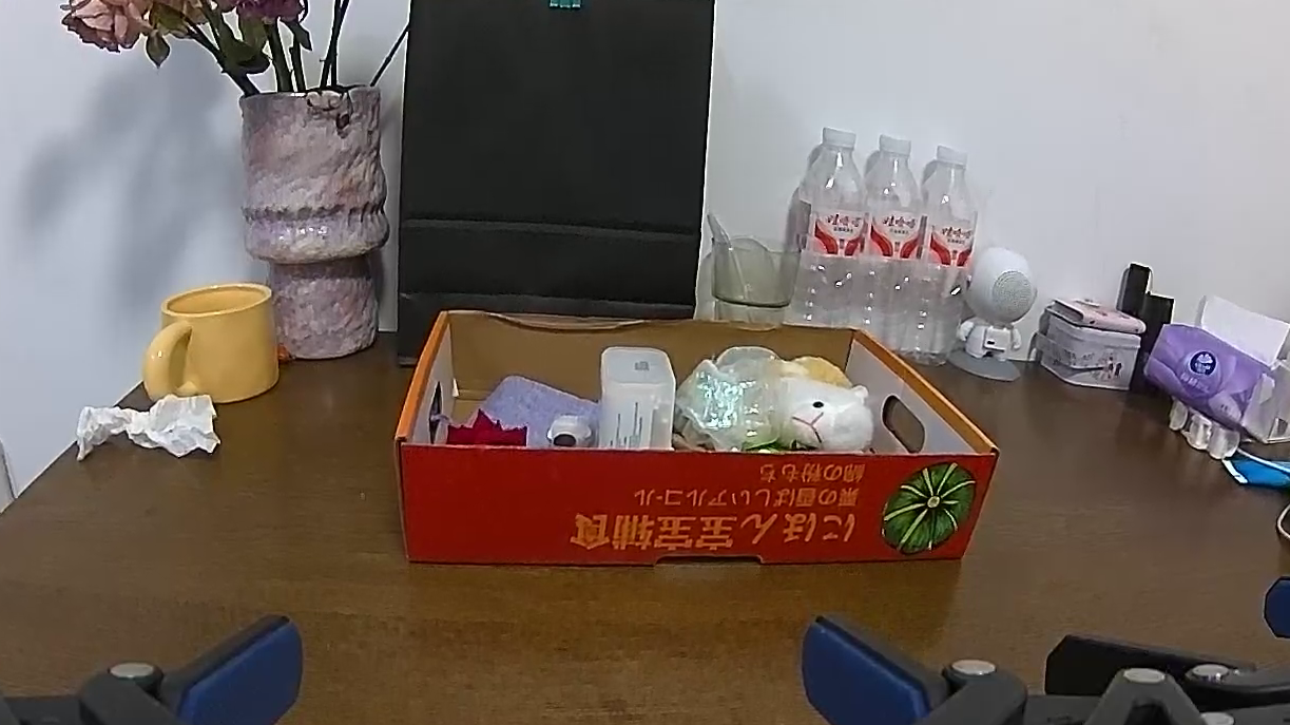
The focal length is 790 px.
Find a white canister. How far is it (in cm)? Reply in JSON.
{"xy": [635, 398], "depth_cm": 44.1}
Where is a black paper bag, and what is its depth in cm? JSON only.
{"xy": [554, 166], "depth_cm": 63.4}
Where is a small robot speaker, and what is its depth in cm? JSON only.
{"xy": [997, 313], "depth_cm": 73.1}
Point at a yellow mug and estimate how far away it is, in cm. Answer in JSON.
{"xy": [216, 345], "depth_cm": 58.2}
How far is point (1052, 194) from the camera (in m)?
0.739
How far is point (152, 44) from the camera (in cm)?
51.3
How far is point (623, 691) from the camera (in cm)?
33.4
